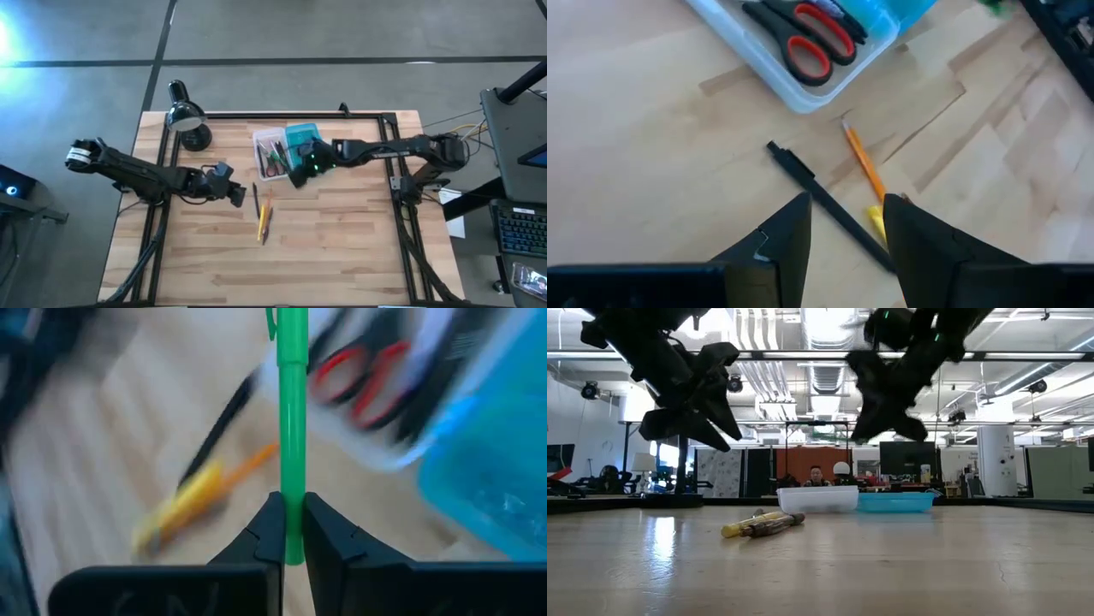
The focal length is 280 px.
> I'd like to know the distance between the dark pen at 824,205 and the orange pencil at 863,161. Report lengths in mm.
Just about 54 millimetres.
> What's the front-to-back distance from the spot at pixel 719,291 to the spot at pixel 904,67, relative to the camera? Report lengths in mm.
The gap is 268 millimetres.
> Identify whichever of the spot at pixel 796,284 and the spot at pixel 753,66 lies farther from the camera.
The spot at pixel 753,66, it's more distant.
> what is distance of the orange pencil at 863,161 to the camera
Report lengths in mm.
It's 239 millimetres away.
> Distance from camera: which is greater, the spot at pixel 765,288 or the dark pen at 824,205?
The dark pen at 824,205 lies farther out.
